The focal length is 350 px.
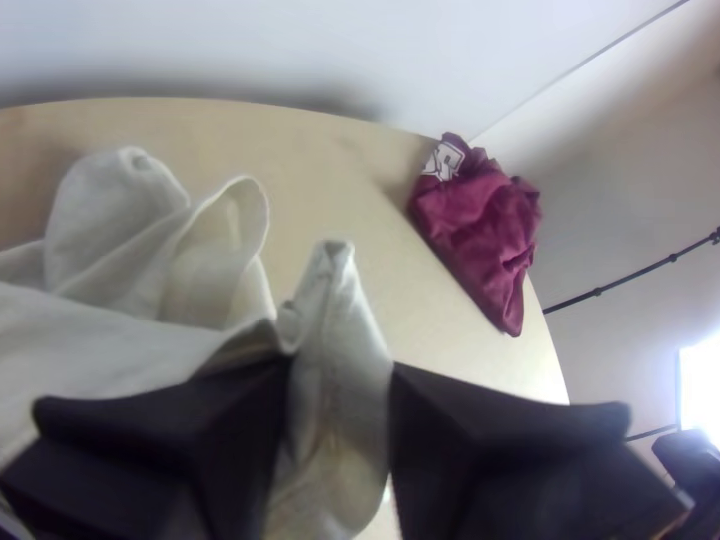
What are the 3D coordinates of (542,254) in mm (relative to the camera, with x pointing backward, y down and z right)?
(-1276, -66, 750)

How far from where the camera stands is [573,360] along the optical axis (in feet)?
3.695

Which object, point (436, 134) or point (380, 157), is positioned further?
point (436, 134)

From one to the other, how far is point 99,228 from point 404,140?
36.7cm

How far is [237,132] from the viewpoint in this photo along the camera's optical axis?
9.64 inches

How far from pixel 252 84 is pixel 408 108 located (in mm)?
318

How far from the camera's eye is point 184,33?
0.255 m

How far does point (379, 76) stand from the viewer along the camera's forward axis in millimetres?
471

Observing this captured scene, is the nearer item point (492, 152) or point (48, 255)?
point (48, 255)

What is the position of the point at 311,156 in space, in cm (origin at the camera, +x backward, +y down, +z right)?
(-28.9, -10.0, -4.1)

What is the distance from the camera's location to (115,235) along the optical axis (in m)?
0.132

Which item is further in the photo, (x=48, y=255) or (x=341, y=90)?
(x=341, y=90)

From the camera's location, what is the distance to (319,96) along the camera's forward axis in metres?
0.465

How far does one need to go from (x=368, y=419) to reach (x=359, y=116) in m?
0.564

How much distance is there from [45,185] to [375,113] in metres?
0.536

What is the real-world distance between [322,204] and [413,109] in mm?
437

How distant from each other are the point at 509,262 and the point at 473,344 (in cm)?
12.7

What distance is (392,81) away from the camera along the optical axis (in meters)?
0.495

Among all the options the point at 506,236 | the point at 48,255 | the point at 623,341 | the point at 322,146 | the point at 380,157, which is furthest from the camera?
the point at 623,341

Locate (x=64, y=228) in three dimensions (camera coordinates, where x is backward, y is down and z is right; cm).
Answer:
(-11.9, -2.1, -14.0)

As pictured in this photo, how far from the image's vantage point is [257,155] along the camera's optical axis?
0.249 m

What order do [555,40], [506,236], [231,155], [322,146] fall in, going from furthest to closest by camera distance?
[555,40] → [506,236] → [322,146] → [231,155]

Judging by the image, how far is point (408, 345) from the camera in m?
0.276
